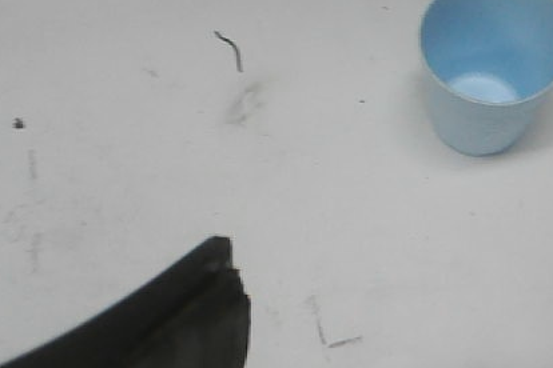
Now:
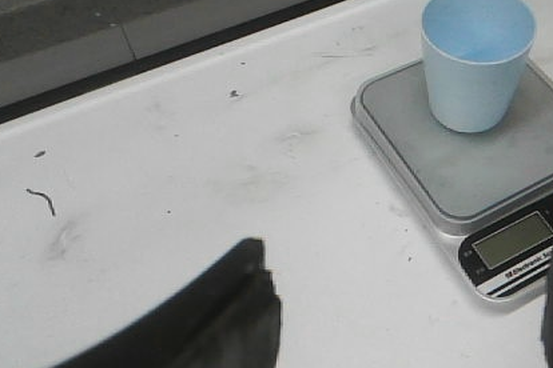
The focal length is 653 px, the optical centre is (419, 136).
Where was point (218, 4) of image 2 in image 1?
out of view
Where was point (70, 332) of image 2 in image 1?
[240, 212]
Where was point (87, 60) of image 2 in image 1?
out of view
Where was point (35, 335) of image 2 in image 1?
[205, 204]
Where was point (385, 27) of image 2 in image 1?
out of view
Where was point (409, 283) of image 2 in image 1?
out of view
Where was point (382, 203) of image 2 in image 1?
out of view
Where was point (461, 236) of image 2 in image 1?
out of view
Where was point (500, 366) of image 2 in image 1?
out of view
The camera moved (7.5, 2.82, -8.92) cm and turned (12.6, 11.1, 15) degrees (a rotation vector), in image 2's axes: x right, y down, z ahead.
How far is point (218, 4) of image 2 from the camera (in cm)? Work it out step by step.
Match in image 1: out of view, so can't triangulate
Depth by eye ≈ 55.1 cm
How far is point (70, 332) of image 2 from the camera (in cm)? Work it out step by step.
Match in image 1: (240, 212)
Lens distortion: small
With the camera's turn undone = (240, 212) rotated by (-12.6, -11.1, -15) degrees = (130, 444)
Parallax in y = 444 − 332 = 112 px
Pixels from centre = 444 − 136 = 308 px
Depth = (focal length × move down − pixels from centre × move ahead) ÷ parallax = (653 × 2.82 − 308 × (-8.92)) ÷ 112 = (1841.46 − (-2747.36)) ÷ 112 = 4588.82 ÷ 112 = 41.0 cm
